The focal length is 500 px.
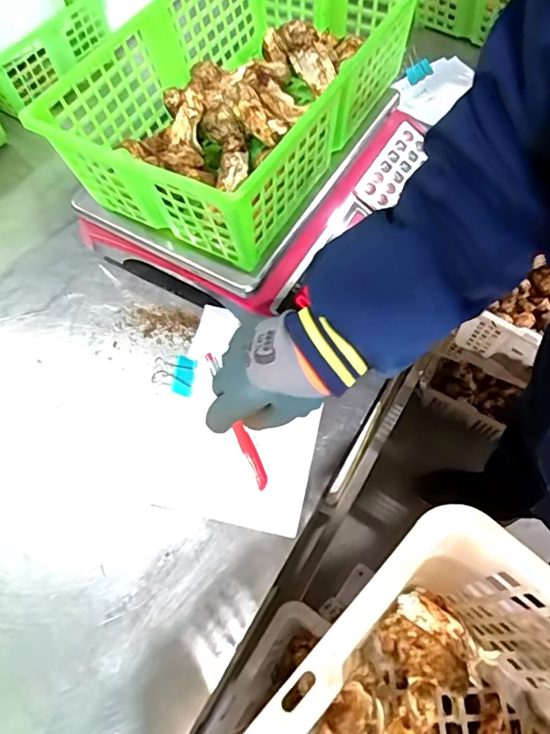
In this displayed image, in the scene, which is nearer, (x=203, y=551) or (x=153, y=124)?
(x=203, y=551)

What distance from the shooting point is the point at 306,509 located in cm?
45.8

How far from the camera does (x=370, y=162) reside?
0.514 m

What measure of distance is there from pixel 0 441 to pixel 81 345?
0.120 meters

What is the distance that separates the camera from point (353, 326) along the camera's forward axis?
1.153 ft

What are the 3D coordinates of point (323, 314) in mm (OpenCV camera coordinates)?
(36, -39, 358)

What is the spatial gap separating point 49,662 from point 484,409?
39.83 inches

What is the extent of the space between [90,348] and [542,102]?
1.516ft

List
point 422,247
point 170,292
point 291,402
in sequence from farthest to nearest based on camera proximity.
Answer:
point 170,292 → point 291,402 → point 422,247

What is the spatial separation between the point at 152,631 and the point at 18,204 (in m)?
0.524

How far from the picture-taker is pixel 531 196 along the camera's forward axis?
0.997ft

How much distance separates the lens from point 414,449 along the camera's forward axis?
45.32 inches

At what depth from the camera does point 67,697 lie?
0.410 meters

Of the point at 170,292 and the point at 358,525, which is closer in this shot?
the point at 170,292

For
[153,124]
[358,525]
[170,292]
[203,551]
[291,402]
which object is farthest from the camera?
[358,525]

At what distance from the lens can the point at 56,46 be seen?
655 millimetres

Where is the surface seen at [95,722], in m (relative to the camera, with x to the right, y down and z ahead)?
(-0.136, 0.271, 0.404)

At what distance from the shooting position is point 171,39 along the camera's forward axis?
0.472 metres

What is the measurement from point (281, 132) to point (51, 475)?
0.387 metres

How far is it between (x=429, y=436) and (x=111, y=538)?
85.5 centimetres

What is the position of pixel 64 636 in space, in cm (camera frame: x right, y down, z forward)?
(-16.9, 21.6, 42.4)

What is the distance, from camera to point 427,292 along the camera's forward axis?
0.339 metres

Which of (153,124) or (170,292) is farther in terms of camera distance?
(170,292)
